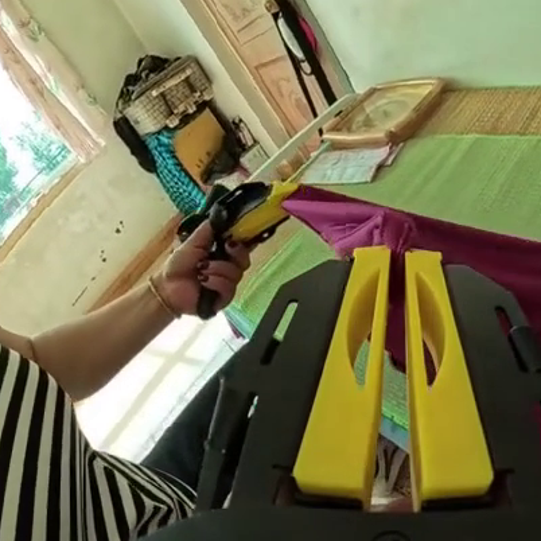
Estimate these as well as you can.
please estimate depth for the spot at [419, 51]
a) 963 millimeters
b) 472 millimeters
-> a)
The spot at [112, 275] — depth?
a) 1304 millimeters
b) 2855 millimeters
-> b)
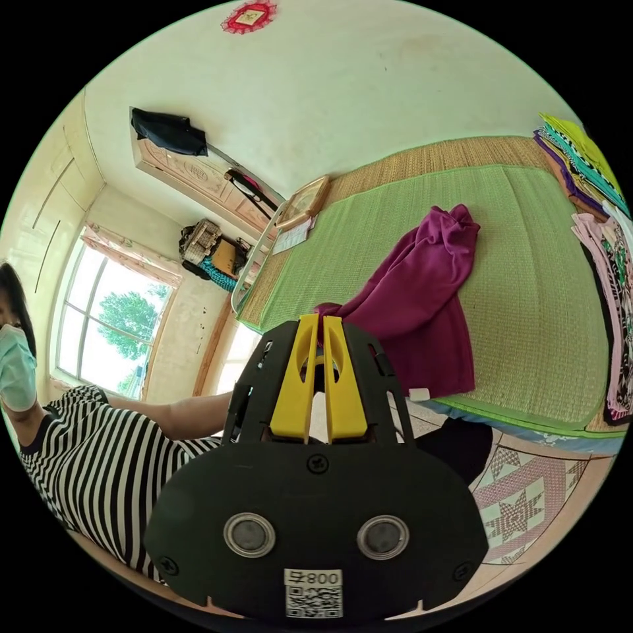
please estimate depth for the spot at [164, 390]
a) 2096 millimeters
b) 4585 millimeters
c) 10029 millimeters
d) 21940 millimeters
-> a)
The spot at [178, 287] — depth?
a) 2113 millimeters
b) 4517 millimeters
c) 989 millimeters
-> a)
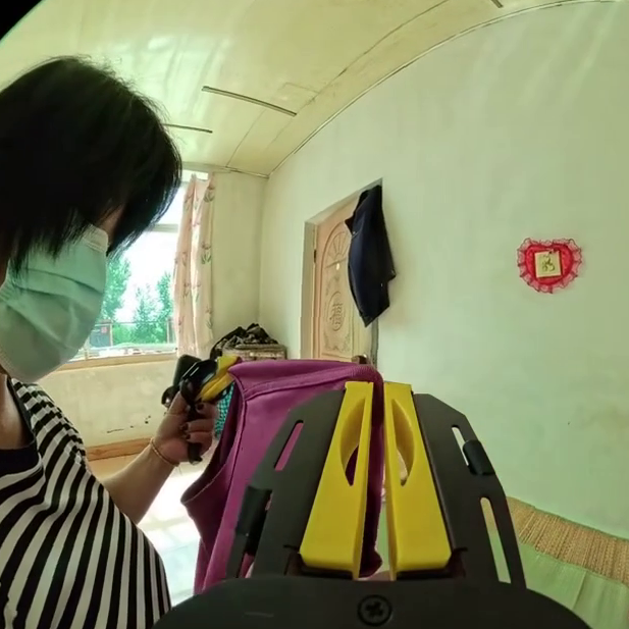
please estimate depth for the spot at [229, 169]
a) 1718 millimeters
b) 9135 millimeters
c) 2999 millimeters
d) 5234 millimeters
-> c)
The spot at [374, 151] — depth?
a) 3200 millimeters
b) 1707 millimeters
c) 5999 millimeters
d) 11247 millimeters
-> b)
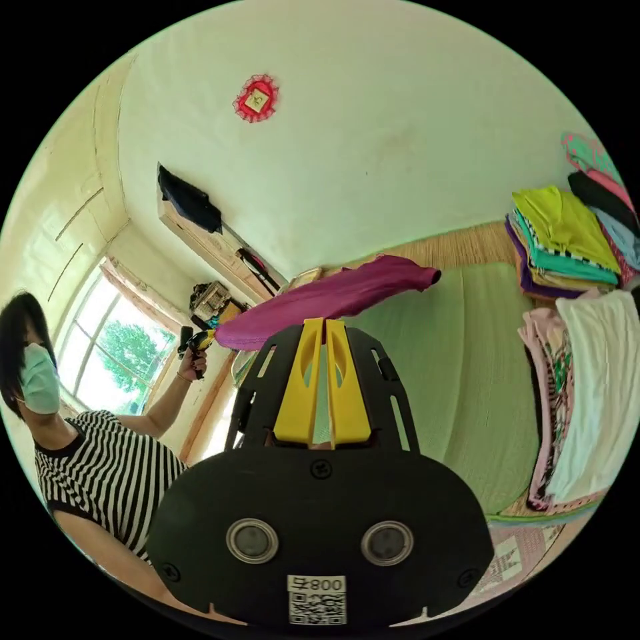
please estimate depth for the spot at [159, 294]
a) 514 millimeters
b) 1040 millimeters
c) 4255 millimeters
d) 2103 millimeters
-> d)
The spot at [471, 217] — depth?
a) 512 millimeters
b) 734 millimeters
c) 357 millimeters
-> a)
